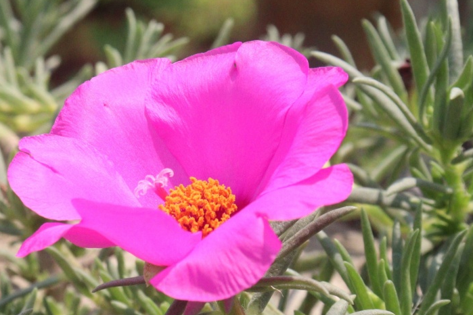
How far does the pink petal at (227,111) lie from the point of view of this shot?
22.4 cm.
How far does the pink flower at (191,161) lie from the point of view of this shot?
22.7 cm.
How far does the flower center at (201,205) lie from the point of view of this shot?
21.6 cm.
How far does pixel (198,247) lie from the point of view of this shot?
19.9 cm.
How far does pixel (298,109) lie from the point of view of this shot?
21.3 cm.
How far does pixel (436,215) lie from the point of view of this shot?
25.1 cm.
